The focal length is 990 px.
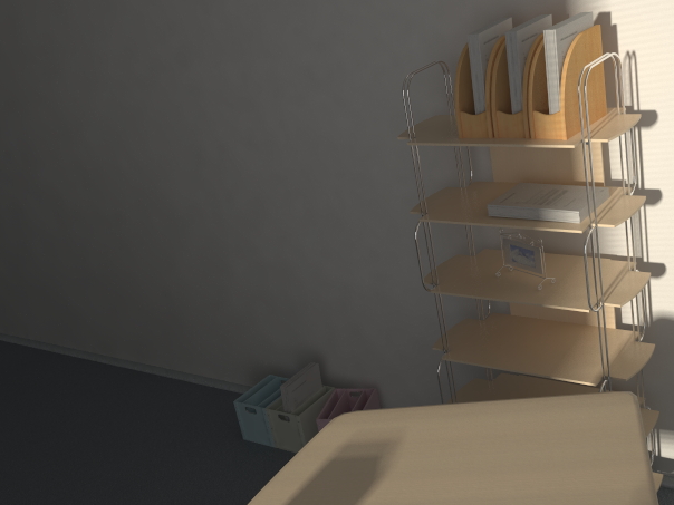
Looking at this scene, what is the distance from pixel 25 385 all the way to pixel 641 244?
3.42 metres

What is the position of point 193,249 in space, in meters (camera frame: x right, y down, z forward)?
(-0.65, -0.01, 4.51)

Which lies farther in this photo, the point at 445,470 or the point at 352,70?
the point at 352,70

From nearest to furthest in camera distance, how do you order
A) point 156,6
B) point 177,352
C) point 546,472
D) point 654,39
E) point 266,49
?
point 546,472, point 654,39, point 266,49, point 156,6, point 177,352

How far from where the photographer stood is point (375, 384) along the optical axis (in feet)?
13.6

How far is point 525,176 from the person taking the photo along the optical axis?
10.6 feet

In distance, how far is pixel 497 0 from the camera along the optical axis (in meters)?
3.13

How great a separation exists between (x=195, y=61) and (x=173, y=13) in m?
0.20

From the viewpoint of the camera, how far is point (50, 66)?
460 centimetres

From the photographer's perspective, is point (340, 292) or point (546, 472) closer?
point (546, 472)

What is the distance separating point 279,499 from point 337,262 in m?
2.79

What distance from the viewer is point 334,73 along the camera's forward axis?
3629 mm

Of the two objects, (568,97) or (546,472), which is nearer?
(546,472)

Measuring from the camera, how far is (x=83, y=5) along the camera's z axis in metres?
4.29

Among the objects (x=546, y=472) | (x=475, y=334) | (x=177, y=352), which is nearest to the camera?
(x=546, y=472)

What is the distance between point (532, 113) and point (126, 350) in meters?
3.04

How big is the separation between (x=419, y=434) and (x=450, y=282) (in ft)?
6.40

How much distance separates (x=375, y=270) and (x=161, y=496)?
4.16 feet

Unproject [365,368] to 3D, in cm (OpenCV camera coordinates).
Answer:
(12, 49, 415)

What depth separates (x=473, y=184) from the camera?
333cm

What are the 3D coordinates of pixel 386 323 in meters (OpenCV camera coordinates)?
(0.20, 0.29, 3.97)

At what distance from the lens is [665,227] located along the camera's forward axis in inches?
121

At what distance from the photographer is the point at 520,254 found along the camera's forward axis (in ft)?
10.2
